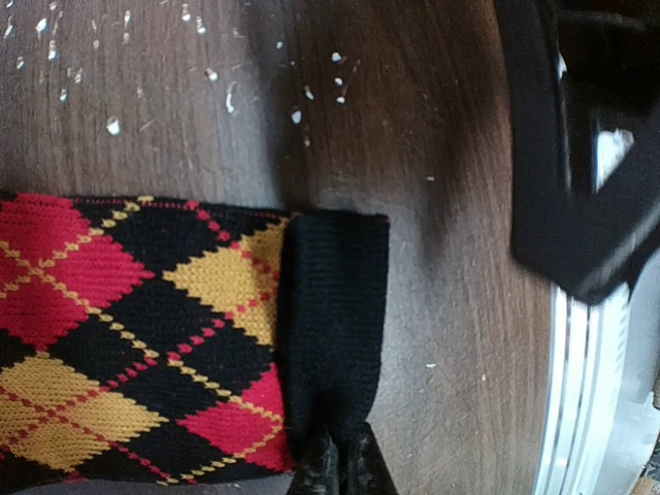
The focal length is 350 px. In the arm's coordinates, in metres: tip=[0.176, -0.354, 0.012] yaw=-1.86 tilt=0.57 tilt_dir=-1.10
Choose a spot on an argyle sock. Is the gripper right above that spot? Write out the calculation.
Argyle sock: at (125, 330)
Spot straight below the gripper: (331, 425)
Gap right in the image ≈ -0.056 m
Gap up in the image ≈ 0.037 m
Image right, in the arm's axes = (cos(yaw), sin(yaw)) = (cos(-1.86), sin(-1.86)) = (-0.285, -0.958)
Image up, in the arm's axes = (-sin(yaw), cos(yaw)) = (0.958, -0.285)
Move = gap right · image right + gap up · image up = -0.056 · (-0.285, -0.958) + 0.037 · (0.958, -0.285) = (0.051, 0.043) m
New position = tip + move = (0.176, -0.354) + (0.051, 0.043) = (0.227, -0.311) m
Length of the move = √(0.051² + 0.043²) = 0.067 m
Lined up (within 0.02 m)? 0.067 ≥ 0.02, so no
